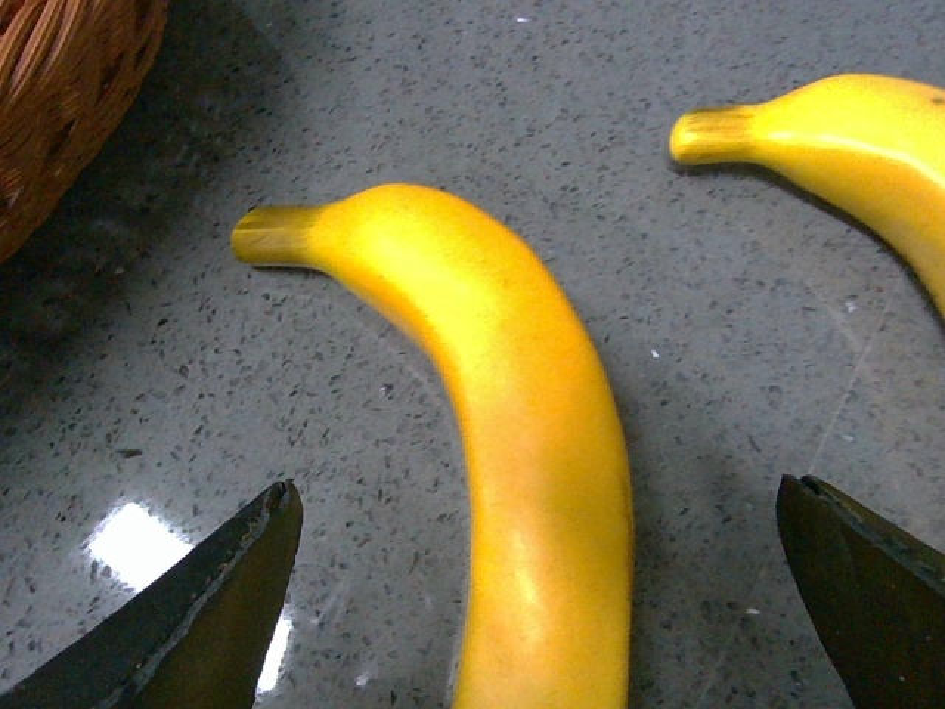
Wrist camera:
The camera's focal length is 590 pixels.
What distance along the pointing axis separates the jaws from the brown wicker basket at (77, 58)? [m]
0.080 m forward.

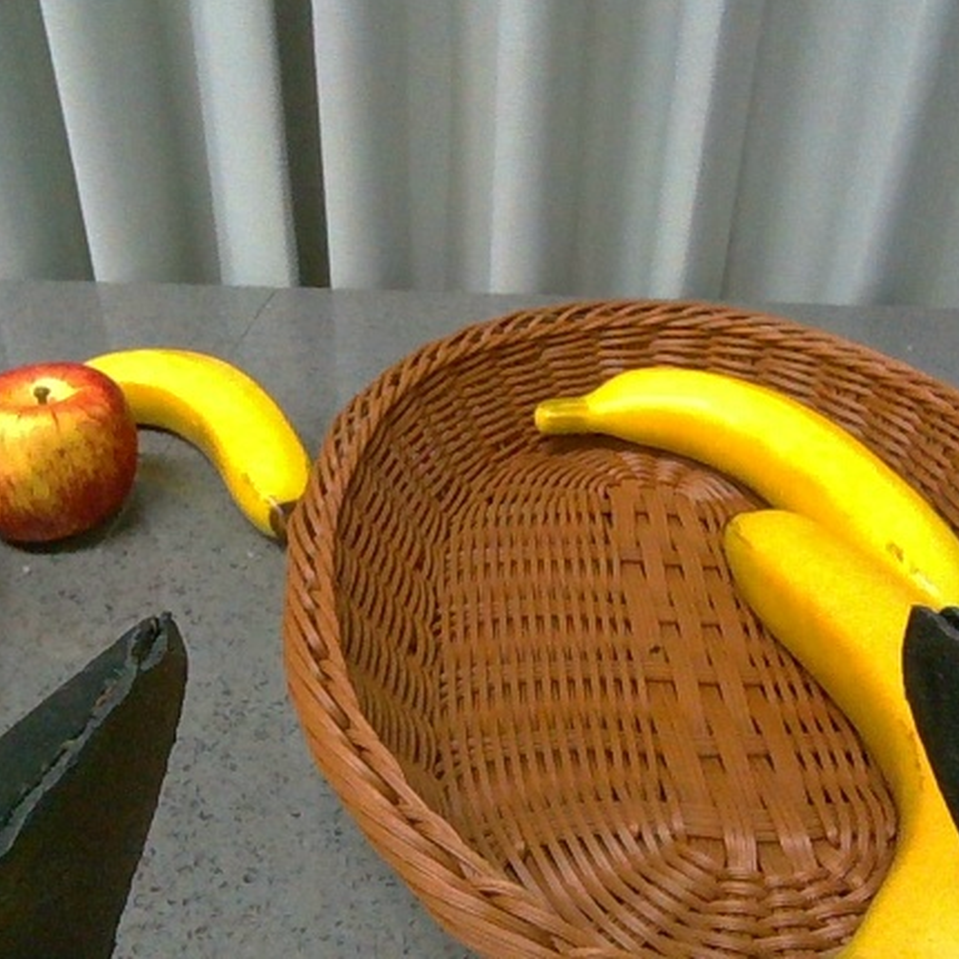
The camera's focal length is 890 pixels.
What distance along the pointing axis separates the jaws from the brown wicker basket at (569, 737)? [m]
0.115 m forward.

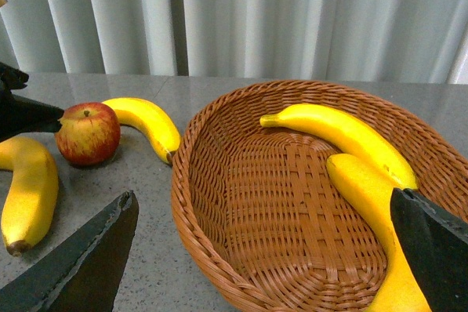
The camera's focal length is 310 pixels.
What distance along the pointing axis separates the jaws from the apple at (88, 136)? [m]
0.217 m forward.

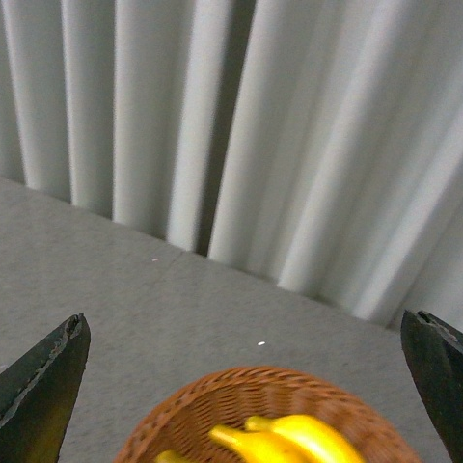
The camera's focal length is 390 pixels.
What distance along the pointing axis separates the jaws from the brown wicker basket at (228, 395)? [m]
0.155 m forward.

